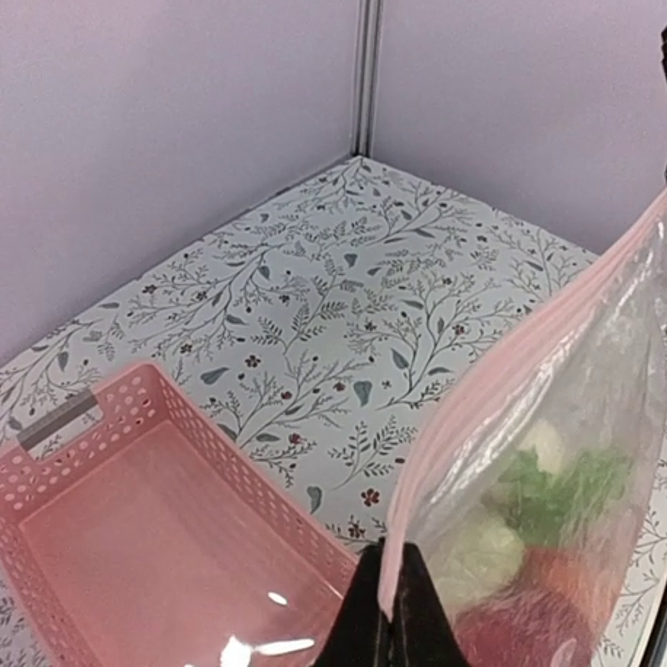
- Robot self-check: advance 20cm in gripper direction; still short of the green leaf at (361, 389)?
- Yes.
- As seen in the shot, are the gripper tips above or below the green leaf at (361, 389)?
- In the shot, the gripper tips are below the green leaf at (361, 389).
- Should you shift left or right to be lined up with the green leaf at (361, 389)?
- Pretty sure it's left.
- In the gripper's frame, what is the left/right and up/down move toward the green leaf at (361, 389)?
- You'd move 3.0cm left and 20.6cm down.
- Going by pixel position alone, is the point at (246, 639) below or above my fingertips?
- The point at (246, 639) appears below the fingertips in the picture.
